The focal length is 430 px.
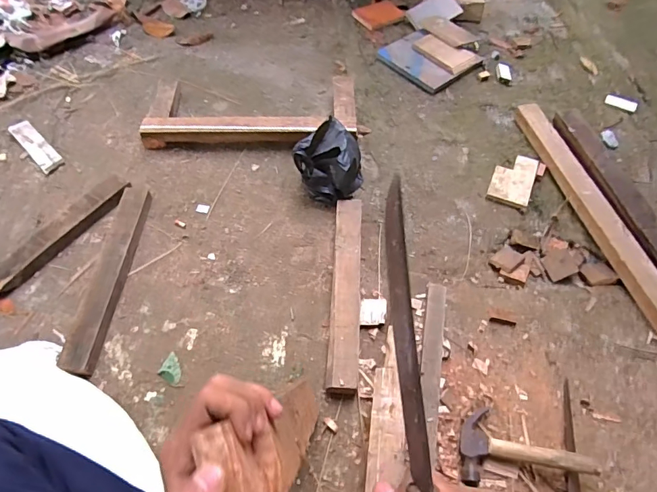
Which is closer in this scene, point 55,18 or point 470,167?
point 470,167

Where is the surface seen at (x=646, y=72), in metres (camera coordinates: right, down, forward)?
(0.989, -0.539, 1.328)

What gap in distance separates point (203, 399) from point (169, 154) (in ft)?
3.352

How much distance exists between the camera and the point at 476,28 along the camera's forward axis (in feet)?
4.781

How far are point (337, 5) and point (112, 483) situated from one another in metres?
1.591

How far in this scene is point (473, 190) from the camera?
109.4 centimetres

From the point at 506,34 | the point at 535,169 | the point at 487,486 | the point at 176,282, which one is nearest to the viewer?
the point at 487,486

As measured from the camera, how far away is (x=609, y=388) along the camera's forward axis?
817 mm

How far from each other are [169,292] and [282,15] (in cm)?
113.4

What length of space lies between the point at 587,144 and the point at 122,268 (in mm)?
1182

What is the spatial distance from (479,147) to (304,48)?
0.697 meters

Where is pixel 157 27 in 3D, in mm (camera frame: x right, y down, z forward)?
(-602, -771, 1505)

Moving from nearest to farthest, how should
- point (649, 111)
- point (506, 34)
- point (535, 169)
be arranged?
1. point (535, 169)
2. point (649, 111)
3. point (506, 34)

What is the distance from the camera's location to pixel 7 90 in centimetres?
130.0

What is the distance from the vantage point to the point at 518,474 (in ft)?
2.403

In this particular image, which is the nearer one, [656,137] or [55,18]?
[656,137]

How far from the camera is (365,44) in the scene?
1.405m

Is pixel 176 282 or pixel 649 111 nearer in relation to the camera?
pixel 176 282

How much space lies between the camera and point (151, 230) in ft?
3.424

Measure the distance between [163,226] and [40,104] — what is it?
63.1 cm

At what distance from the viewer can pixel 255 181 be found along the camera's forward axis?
1.107 metres

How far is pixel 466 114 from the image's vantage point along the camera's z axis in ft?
4.077

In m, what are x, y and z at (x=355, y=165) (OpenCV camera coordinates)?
(0.063, -0.190, 1.007)
